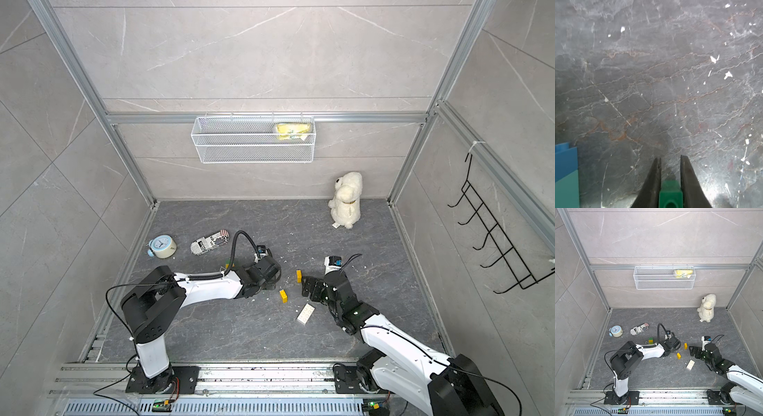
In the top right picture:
**The dark green brick at column 670, row 196 within 7.4 centimetres of the fingers' ends?**
Yes

